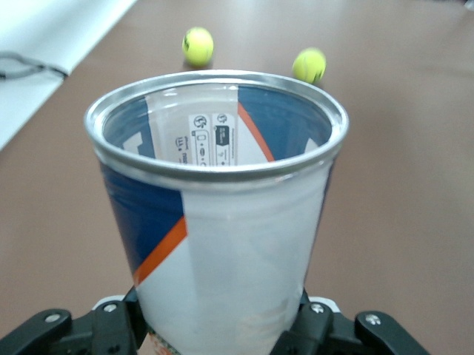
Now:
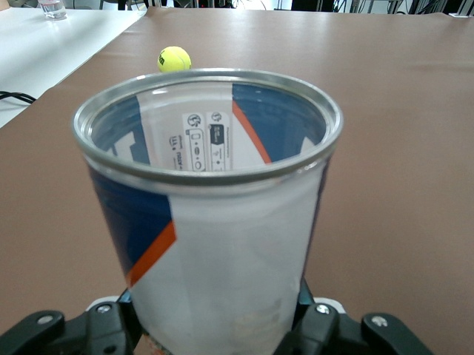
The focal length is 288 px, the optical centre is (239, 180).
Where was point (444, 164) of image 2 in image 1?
[424, 171]
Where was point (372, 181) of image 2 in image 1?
[363, 182]
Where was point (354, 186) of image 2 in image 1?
[348, 186]
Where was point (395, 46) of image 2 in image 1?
[405, 39]
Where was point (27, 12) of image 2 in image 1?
out of view
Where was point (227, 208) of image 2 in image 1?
moved
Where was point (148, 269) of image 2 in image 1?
on the gripper
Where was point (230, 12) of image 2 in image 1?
out of view
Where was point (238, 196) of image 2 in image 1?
moved
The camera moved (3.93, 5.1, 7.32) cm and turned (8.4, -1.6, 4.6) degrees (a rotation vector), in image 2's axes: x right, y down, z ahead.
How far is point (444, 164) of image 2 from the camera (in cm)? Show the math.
In image 1: (424, 171)
Lens distortion: small
Corrected for the turn = (424, 171) rotated by (-8.4, 1.6, -4.6) degrees = (436, 198)
Shift in y = 198 − 164 = 34 px
Pixels from centre = 198 − 180 = 18 px
Depth = (focal length × move down − pixels from centre × move ahead) / shift = (288 × 5.1 − 18 × 7.32) / 34 = (1468.8 − 131.76) / 34 = 1337.04 / 34 = 39.3 cm
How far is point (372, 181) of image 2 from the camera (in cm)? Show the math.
In image 1: (363, 182)
Lens distortion: small
Corrected for the turn = (363, 182) rotated by (-8.4, 1.6, -4.6) degrees = (375, 214)
Shift in y = 214 − 181 = 33 px
Pixels from centre = 214 − 180 = 34 px
Depth = (focal length × move down − pixels from centre × move ahead) / shift = (288 × 5.1 − 34 × 7.32) / 33 = (1468.8 − 248.88) / 33 = 1219.92 / 33 = 37.0 cm
